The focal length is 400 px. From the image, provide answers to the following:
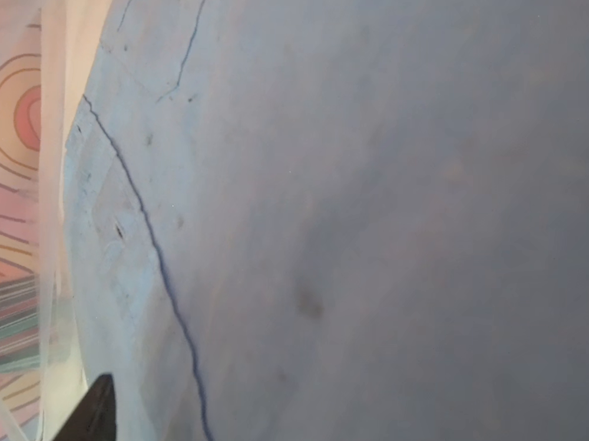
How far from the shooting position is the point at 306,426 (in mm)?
78

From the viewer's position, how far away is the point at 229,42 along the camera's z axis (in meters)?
0.095

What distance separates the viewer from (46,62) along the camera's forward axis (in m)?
0.426

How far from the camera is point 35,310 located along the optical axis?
0.334 metres

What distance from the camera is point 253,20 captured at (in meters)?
0.089
